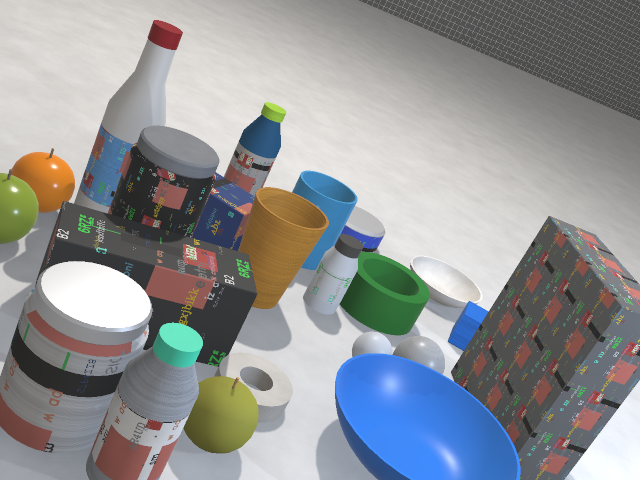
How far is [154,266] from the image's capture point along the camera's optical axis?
2.118ft

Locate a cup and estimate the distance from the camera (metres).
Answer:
[279,240], 0.786 metres

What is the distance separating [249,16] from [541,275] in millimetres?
1632

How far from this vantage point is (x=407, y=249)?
1171 millimetres

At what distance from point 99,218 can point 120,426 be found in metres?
0.224

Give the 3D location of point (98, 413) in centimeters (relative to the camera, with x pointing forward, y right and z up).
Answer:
(53.5, -15.4, -12.0)

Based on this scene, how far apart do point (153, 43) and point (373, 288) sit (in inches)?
14.22

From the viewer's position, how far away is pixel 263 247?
2.607ft

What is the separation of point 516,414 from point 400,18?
3323 millimetres

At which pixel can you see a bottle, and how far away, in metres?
[129, 117], 0.757 metres

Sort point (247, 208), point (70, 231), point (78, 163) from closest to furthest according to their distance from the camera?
point (70, 231), point (247, 208), point (78, 163)

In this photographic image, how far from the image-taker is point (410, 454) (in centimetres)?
71.6

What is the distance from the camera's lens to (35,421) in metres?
0.521

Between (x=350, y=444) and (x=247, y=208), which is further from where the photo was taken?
(x=247, y=208)

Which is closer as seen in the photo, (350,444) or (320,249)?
(350,444)

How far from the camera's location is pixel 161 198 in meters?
0.699

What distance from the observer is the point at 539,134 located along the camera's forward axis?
260.3 cm

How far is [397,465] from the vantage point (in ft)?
2.273

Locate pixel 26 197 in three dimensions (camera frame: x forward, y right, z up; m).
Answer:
(0.711, -0.271, 0.039)
